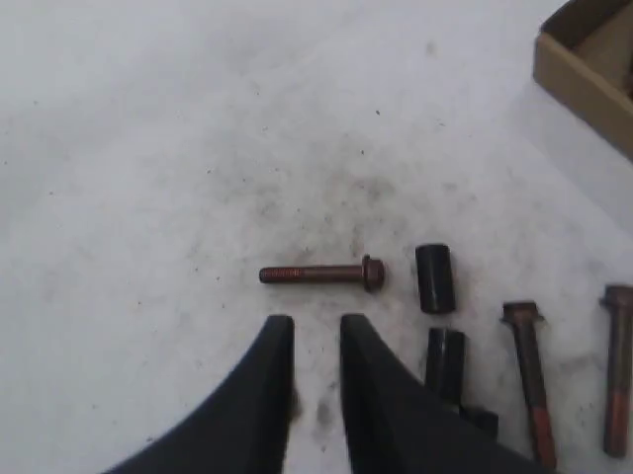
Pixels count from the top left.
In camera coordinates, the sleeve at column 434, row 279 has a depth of 27.0cm.
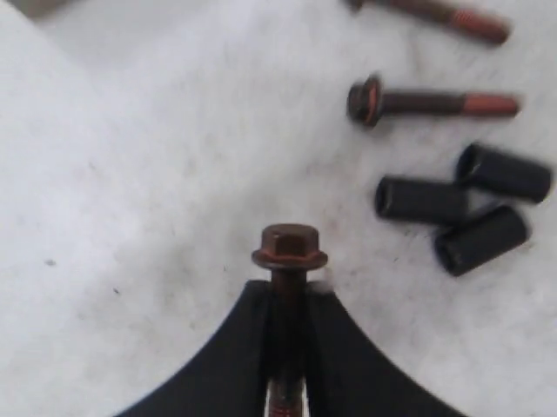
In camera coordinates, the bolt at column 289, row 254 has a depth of 10.5cm.
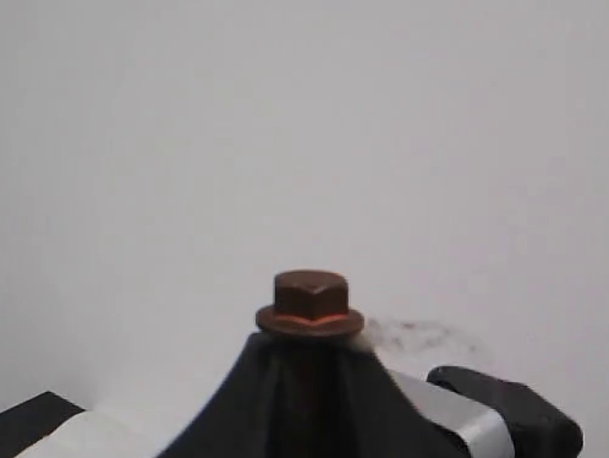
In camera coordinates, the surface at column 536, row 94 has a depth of 59.6cm.
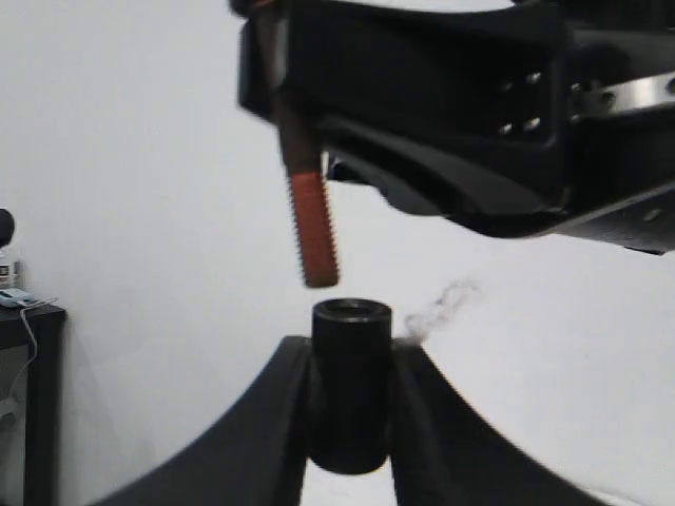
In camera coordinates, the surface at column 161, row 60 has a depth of 101.9cm.
